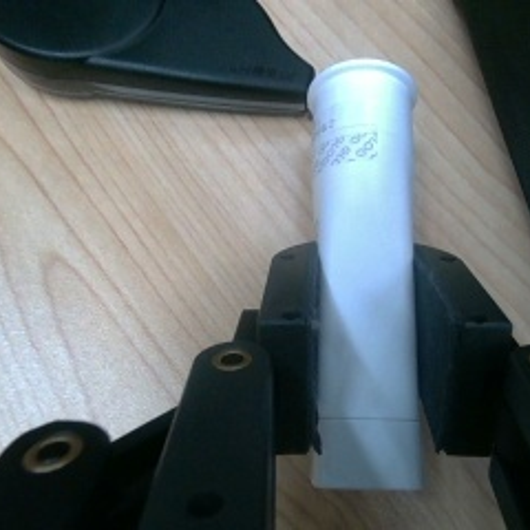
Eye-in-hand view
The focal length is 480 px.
> How wide is the white tube at [363, 93], for grasping purposes?
0.7 inches.
> Give an estimate of the overall length of the white tube at [363, 93].
3.2 inches.
> Depth to the white tube at [363, 93], please.
3.7 inches.
